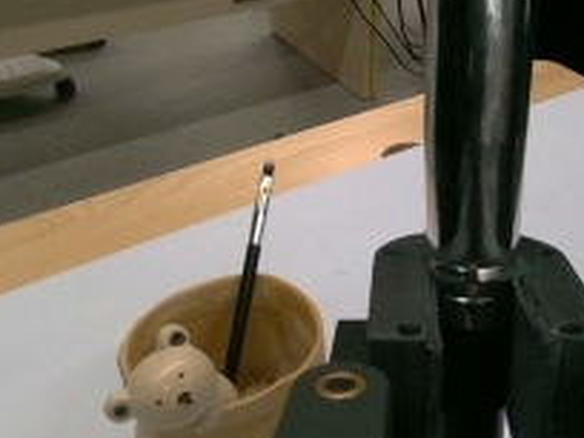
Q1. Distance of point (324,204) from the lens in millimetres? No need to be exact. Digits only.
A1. 434

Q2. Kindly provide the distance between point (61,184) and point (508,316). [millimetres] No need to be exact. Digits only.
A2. 1574

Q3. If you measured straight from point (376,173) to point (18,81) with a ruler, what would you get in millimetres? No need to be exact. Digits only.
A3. 1530

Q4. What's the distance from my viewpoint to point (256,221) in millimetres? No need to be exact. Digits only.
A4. 269

